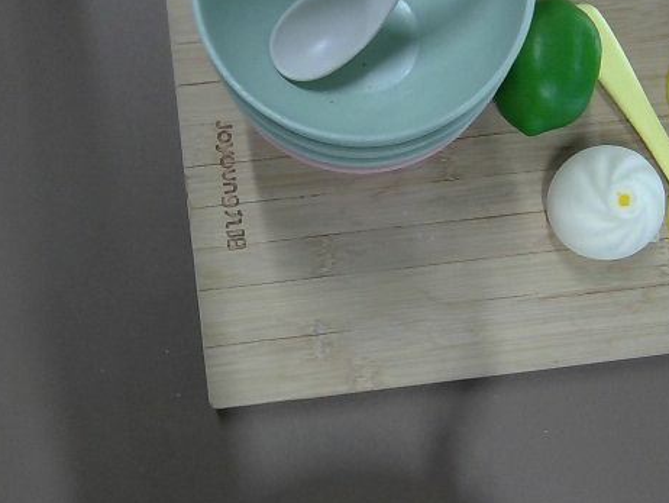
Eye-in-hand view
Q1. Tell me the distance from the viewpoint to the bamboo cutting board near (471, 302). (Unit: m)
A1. 0.36 metres

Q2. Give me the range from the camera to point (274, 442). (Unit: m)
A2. 0.38 metres

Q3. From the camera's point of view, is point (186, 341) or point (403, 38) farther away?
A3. Point (186, 341)

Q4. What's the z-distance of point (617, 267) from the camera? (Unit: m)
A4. 0.36 metres

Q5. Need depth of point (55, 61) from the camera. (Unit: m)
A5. 0.38 metres

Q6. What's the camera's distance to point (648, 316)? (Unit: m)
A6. 0.36 metres

